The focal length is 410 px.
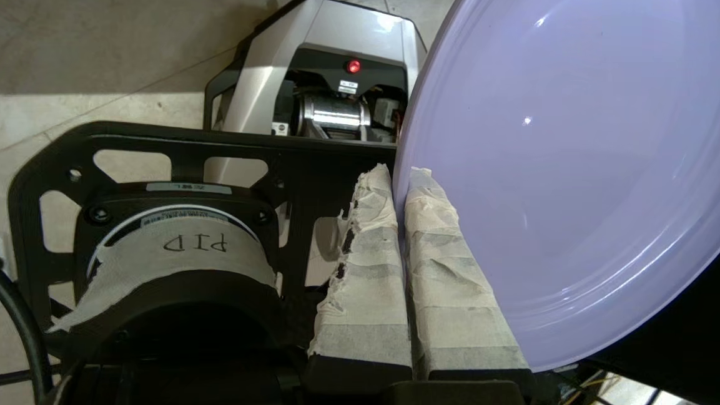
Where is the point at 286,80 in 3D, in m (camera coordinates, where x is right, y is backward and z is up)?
(-0.148, -0.817, 0.246)

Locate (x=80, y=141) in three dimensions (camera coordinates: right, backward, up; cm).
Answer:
(-14.7, -21.2, 3.2)

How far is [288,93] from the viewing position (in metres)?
0.832

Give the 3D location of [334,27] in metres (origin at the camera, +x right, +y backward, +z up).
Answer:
(-0.049, -0.780, 0.337)

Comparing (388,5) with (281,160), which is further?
(388,5)

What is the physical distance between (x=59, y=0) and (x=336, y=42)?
1.745 feet

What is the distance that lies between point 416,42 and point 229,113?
0.412 m

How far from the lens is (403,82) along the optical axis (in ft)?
2.863

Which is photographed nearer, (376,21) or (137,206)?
(137,206)

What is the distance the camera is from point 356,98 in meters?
0.874

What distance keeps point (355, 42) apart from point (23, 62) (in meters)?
0.650

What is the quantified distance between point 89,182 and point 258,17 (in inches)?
31.28

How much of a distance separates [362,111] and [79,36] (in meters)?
0.584

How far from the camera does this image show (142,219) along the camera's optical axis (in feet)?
0.661

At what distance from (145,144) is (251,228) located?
0.078 metres

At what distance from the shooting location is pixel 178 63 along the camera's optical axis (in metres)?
0.884

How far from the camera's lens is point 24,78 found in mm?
802

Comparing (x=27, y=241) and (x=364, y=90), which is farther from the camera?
(x=364, y=90)

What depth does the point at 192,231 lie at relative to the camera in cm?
18.8

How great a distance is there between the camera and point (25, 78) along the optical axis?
803mm

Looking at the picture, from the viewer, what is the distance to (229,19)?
882 millimetres
